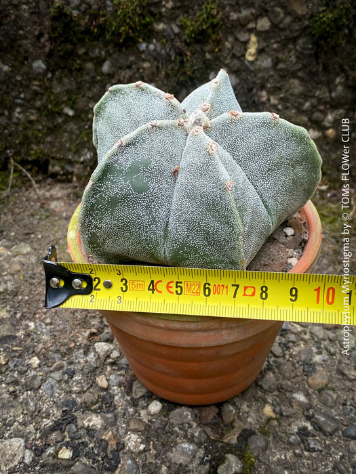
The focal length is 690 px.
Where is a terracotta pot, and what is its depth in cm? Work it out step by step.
Location: (198, 339)
Edges: (127, 357), (312, 268)
Size in pixels = sqrt((312 - 127)^2 + (357 - 268)^2) = 205 px
Physical size ≈ 8.0 cm
Depth = focal length * physical size / size in pixels = 690 * 8.0 / 205 = 26.9 cm
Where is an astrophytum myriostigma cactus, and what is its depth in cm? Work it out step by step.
Location: (191, 178)
Edges: (85, 190), (319, 164)
Size in pixels = sqrt((319 - 85)^2 + (190 - 164)^2) = 235 px
Physical size ≈ 8.3 cm
Depth = focal length * physical size / size in pixels = 690 * 8.3 / 235 = 24.4 cm
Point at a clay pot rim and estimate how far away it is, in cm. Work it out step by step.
Location: (299, 267)
Edges: (67, 239), (321, 237)
Size in pixels = sqrt((321 - 67)^2 + (239 - 237)^2) = 254 px
Physical size ≈ 10.0 cm
Depth = focal length * physical size / size in pixels = 690 * 10.0 / 254 = 27.2 cm
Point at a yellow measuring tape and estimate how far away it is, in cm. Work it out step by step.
Location: (203, 292)
Edges: (48, 284), (354, 300)
Size in pixels = sqrt((354 - 48)^2 + (300 - 284)^2) = 306 px
Physical size ≈ 10.9 cm
Depth = focal length * physical size / size in pixels = 690 * 10.9 / 306 = 24.6 cm
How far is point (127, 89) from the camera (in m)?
0.26
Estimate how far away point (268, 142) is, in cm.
24.5
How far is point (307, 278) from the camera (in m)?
0.24
